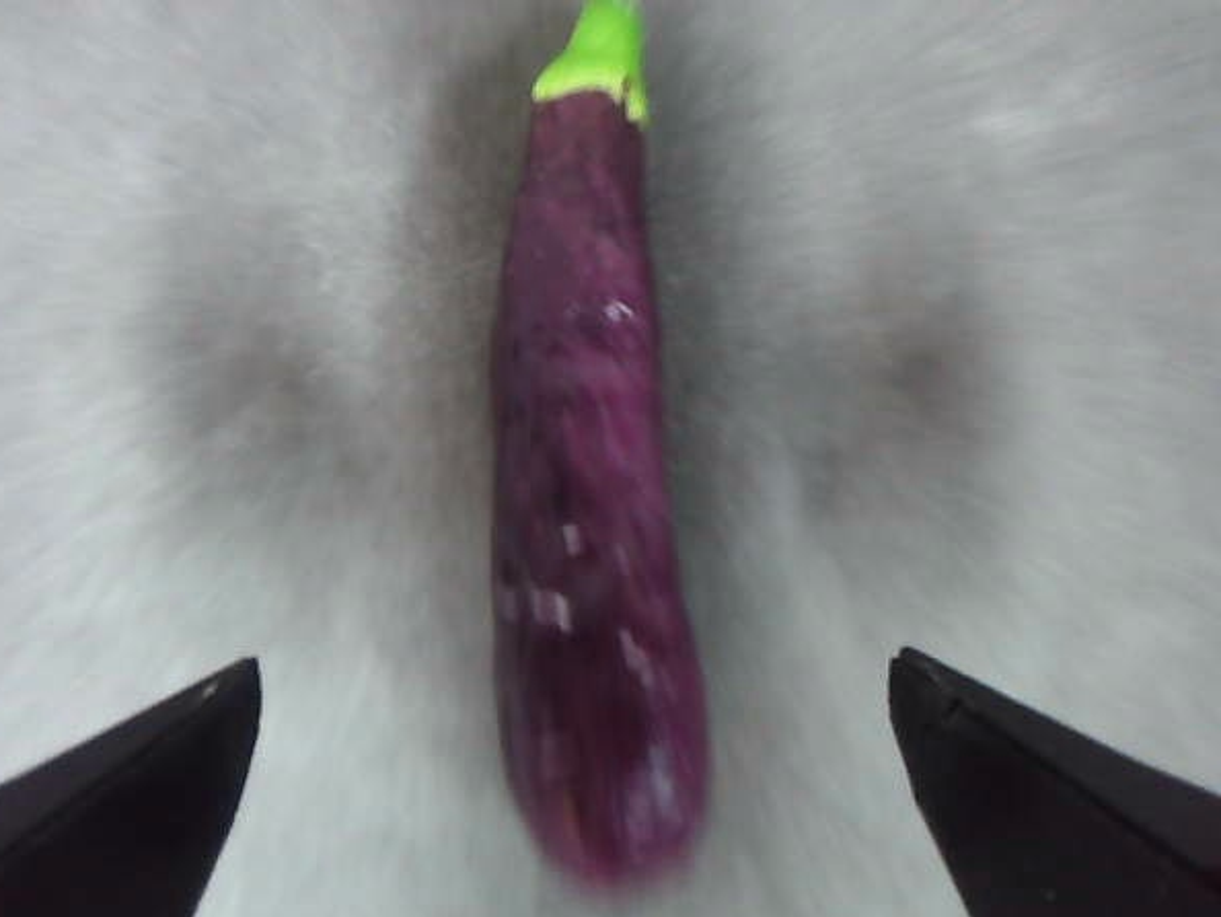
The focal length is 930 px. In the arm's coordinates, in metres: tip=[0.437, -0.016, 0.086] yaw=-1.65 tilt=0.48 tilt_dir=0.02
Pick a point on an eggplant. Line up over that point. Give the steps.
Eggplant: at (584, 535)
Where the gripper would land: (589, 668)
Offset right in the image ≈ -0.001 m
Offset up in the image ≈ 0.025 m
Image right, in the arm's axes = (cos(yaw), sin(yaw)) = (cos(-1.65), sin(-1.65)) = (-0.079, -0.997)
Image up, in the arm's axes = (-sin(yaw), cos(yaw)) = (0.997, -0.079)
Move = offset right · image right + offset up · image up = -0.001 · (-0.079, -0.997) + 0.025 · (0.997, -0.079) = (0.025, -0.001) m
New position = tip + move = (0.437, -0.016) + (0.025, -0.001) = (0.462, -0.017) m
Distance to move = √(0.025² + (-0.001)²) = 0.025 m
Lined up before moving (within 0.02 m)? 0.025 ≥ 0.02, so no
